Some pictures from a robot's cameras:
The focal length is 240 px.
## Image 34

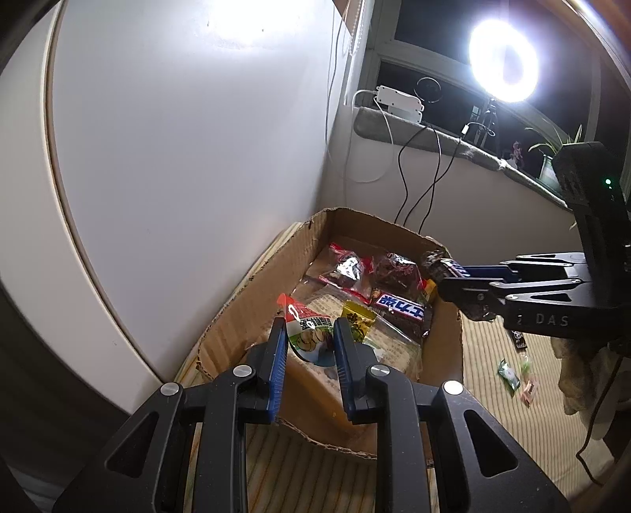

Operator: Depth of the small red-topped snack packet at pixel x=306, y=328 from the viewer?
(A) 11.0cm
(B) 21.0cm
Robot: (A) 11.0cm
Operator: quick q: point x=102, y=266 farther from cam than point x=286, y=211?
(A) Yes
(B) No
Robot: (B) No
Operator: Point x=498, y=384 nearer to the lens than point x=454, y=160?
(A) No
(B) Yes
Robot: (B) Yes
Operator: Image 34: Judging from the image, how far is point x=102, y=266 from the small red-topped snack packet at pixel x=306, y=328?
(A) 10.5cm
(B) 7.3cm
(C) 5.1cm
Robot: (A) 10.5cm
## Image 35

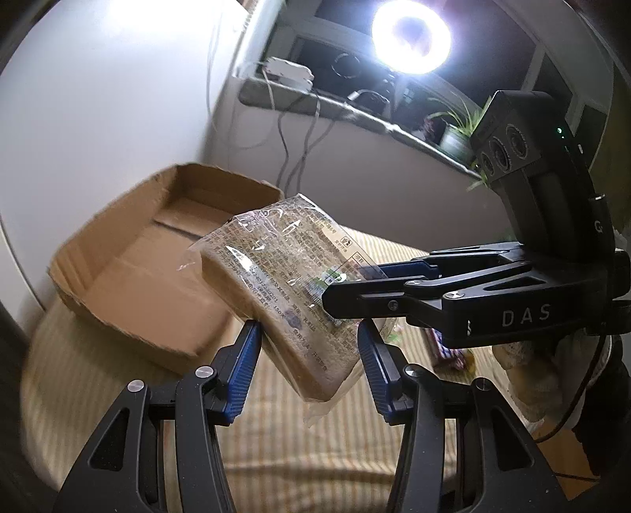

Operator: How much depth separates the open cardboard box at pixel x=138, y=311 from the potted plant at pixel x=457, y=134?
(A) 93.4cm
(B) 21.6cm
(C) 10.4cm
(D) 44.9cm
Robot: (D) 44.9cm
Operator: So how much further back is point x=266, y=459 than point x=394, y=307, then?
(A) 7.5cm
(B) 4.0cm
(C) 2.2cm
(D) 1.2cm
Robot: (B) 4.0cm
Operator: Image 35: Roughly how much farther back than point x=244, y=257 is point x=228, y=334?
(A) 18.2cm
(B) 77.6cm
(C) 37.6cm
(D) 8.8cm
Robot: (D) 8.8cm
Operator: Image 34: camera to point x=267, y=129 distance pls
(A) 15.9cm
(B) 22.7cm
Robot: (B) 22.7cm
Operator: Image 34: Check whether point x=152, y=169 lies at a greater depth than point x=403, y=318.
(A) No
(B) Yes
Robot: (A) No
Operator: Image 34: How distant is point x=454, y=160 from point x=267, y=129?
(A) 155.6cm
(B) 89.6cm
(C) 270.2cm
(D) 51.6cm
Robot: (D) 51.6cm
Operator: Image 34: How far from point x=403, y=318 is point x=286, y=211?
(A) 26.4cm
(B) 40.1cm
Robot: (A) 26.4cm
